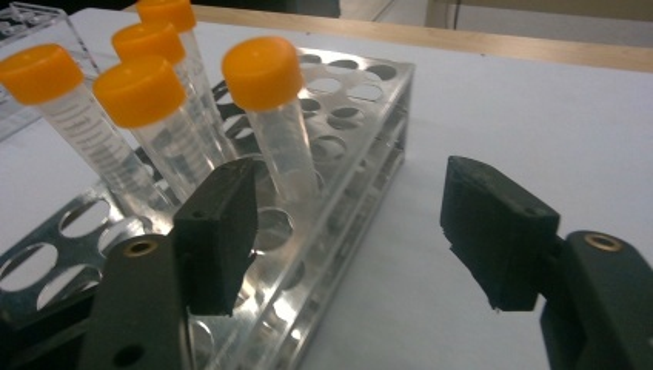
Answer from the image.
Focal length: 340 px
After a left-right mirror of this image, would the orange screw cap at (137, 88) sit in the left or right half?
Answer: Right
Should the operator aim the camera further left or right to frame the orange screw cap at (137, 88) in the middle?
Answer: Left
